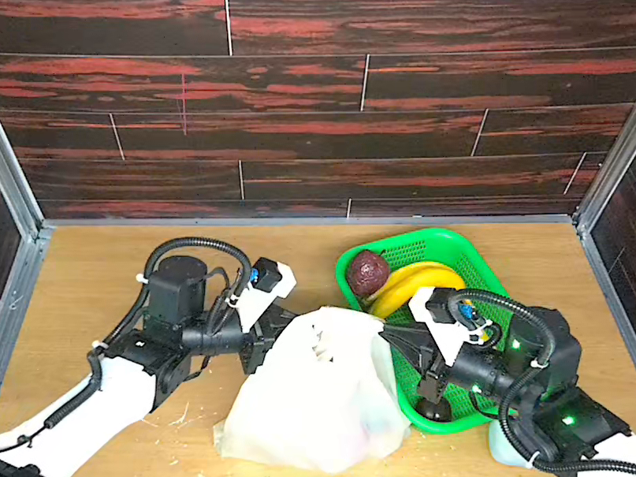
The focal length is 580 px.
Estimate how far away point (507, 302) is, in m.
0.492
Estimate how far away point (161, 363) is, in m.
0.623
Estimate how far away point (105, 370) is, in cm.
59.4
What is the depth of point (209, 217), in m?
1.258
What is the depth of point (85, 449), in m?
0.526
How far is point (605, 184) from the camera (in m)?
1.156
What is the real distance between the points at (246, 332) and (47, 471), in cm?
30.0
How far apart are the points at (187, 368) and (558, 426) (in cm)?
40.3
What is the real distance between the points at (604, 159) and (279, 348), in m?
0.813
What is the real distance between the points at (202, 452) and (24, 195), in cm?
65.6
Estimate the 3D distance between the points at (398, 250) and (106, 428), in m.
0.673
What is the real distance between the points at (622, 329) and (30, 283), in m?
1.155
